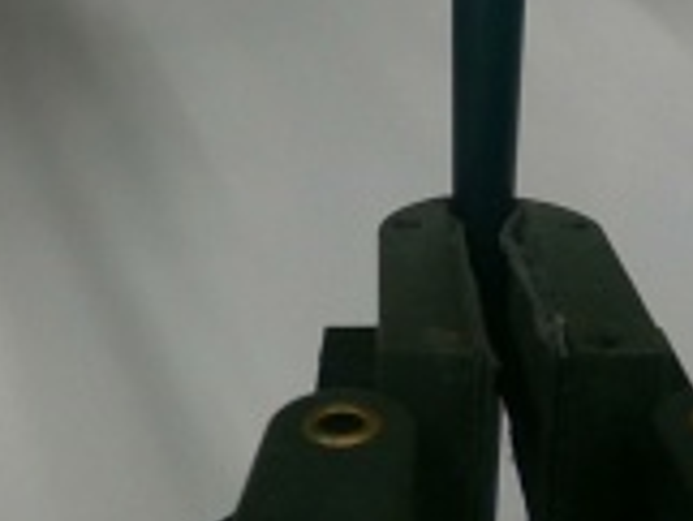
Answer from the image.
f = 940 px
Q: Give the depth of pixel (x=36, y=15) relative to the camera. Use a full sentence.
A: The z-distance from the camera to pixel (x=36, y=15) is 24.2 centimetres.
Q: Distance from pixel (x=454, y=462) to pixel (x=92, y=23)? Use a full sentence.
A: The direct distance between pixel (x=92, y=23) and pixel (x=454, y=462) works out to 19.6 centimetres.
Q: Which is farther away in this picture, pixel (x=260, y=96) or pixel (x=454, y=462)? Use a full sentence.
A: Of pixel (x=260, y=96) and pixel (x=454, y=462), the camera is farther from pixel (x=260, y=96).
Q: Is pixel (x=83, y=445) or is pixel (x=329, y=131) the farther one from the camera? Use a full sentence.
A: Of pixel (x=83, y=445) and pixel (x=329, y=131), the camera is farther from pixel (x=329, y=131).
Q: Can you tell me whether pixel (x=92, y=23) or pixel (x=157, y=286) is closer to the camera? Use a full sentence.
A: Comparing pixel (x=92, y=23) and pixel (x=157, y=286), the smaller distance from the camera belongs to pixel (x=157, y=286).
Q: Between pixel (x=260, y=96) and pixel (x=329, y=131), how far is it? Use a full sentence.
A: The distance of pixel (x=329, y=131) from pixel (x=260, y=96) is about 2.0 centimetres.
